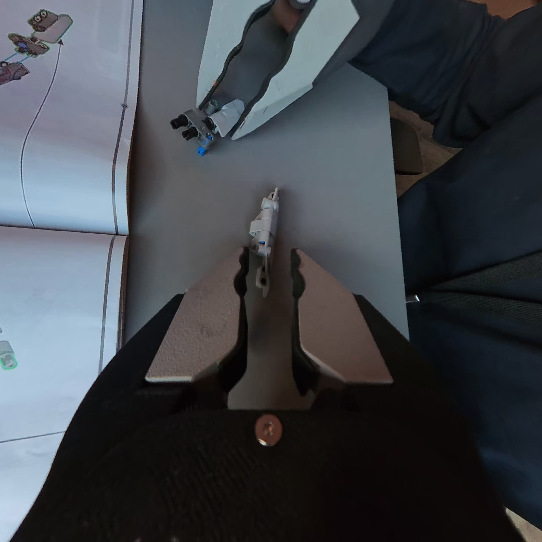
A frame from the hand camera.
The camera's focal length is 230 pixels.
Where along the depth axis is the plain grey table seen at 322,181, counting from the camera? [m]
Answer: 0.200 m, roughly.
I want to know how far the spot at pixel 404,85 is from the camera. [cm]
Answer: Close to 27.1 cm.
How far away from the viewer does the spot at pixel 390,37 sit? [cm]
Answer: 22.8 cm.
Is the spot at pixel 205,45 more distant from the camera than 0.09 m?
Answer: Yes.
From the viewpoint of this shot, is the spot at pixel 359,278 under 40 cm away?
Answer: Yes.
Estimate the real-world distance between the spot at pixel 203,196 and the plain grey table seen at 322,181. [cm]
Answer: Approximately 10.6 cm.
